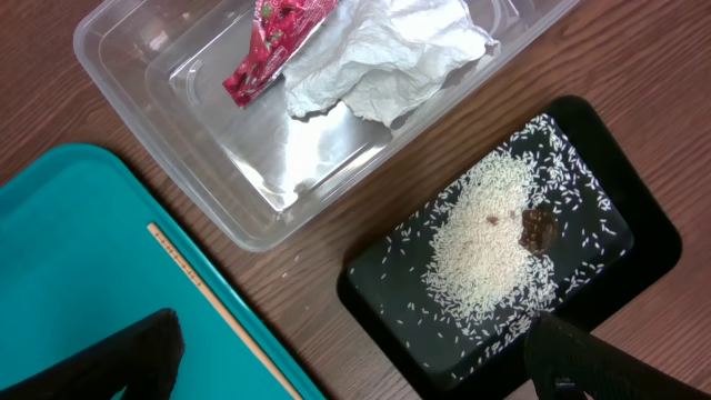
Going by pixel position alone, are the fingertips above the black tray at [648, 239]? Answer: No.
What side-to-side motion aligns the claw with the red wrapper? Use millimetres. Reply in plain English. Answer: 53 mm to the left.
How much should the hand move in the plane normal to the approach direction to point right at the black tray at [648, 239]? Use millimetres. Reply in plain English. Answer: Move 284 mm to the right and 108 mm down.
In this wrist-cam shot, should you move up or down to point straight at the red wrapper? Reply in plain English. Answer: Up, in the image.
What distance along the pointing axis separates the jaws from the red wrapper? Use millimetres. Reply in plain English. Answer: Approximately 246 mm.
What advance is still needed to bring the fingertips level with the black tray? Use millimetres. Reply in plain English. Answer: 227 mm along the approach axis.
